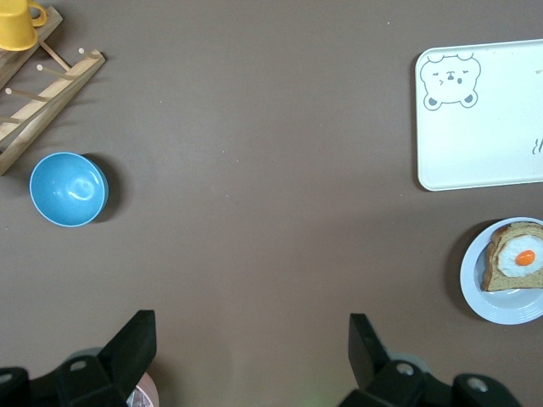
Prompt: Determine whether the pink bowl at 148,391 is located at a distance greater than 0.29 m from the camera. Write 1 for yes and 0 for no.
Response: 1

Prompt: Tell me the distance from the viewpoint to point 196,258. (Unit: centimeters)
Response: Close to 66.2 cm.

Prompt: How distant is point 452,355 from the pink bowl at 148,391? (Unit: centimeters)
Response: Close to 63.2 cm.

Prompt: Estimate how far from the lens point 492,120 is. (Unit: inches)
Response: Roughly 24.9 in.

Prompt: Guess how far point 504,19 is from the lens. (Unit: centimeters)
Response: Point 504,19 sits about 60.9 cm away.

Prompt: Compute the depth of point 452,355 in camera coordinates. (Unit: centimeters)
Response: Maybe 70.1 cm.

